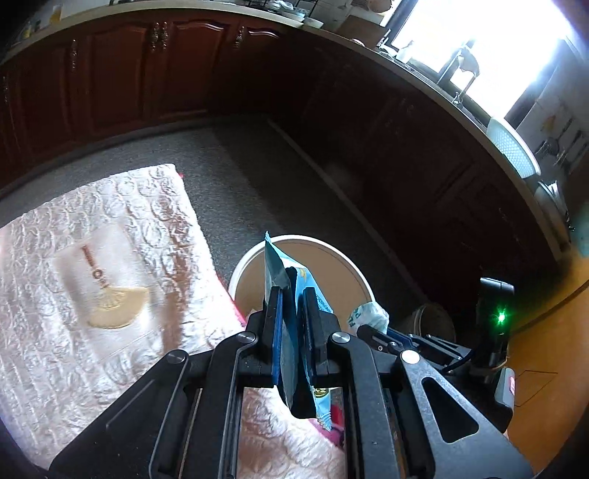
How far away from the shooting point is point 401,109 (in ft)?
2.62

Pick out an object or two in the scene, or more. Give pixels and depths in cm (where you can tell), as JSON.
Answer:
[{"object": "white trash bin", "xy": [365, 284], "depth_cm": 41.8}, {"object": "light blue snack wrapper", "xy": [294, 353], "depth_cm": 10.1}, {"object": "pale embossed cloth", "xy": [56, 331]}]

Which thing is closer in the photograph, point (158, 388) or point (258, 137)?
point (158, 388)

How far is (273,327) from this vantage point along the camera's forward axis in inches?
3.29

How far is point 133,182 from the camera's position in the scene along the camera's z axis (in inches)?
9.66

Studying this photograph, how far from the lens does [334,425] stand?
0.16 meters

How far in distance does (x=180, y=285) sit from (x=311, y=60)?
1368 millimetres

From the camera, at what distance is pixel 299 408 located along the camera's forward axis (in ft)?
0.31

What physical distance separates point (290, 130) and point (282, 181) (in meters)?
0.42

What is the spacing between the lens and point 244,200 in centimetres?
104.2

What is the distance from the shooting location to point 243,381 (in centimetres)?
6.4

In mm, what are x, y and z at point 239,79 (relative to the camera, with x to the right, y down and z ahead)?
(-313, -969, 1080)

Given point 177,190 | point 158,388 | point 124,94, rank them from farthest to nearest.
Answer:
point 124,94
point 177,190
point 158,388

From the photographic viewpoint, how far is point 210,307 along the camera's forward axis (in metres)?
0.20

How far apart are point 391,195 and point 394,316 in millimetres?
583

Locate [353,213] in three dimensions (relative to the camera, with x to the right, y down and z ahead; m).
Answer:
(0.349, -0.156, 1.246)

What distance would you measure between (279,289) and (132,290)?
16.9 cm

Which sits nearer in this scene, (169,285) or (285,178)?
(169,285)
